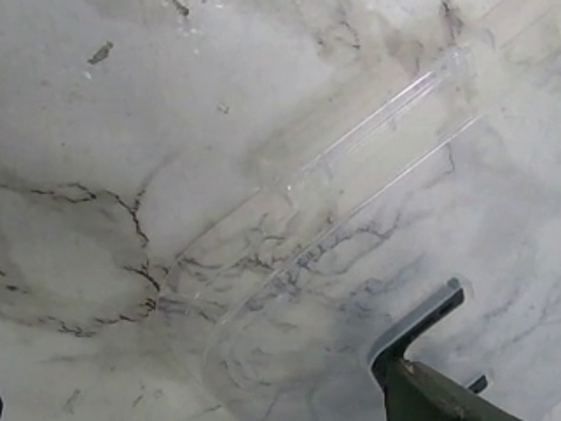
Estimate the distance that separates the spot at pixel (x=249, y=88) and the lid at (x=479, y=193). 4.4 in
Estimate the distance that separates the spot at pixel (x=131, y=30) and the spot at pixel (x=430, y=165). 4.4 in
Estimate the distance that separates the spot at pixel (x=60, y=416) and the spot at pixel (x=556, y=231). 8.2 in
Estimate the distance that separates the spot at pixel (x=324, y=124) and the spot at pixel (x=387, y=336). 4.3 in
Which is nearest the camera out of the spot at pixel (x=60, y=416) and the lid at (x=479, y=193)? The spot at pixel (x=60, y=416)
Say the depth of the spot at pixel (x=249, y=88). 6.7 in
How far away from the viewer does the spot at pixel (x=324, y=124) sit? 7.5 in
what is the distance from camera to the spot at pixel (x=430, y=165) minus the distance to the spot at pixel (x=131, y=30) 3.0 in
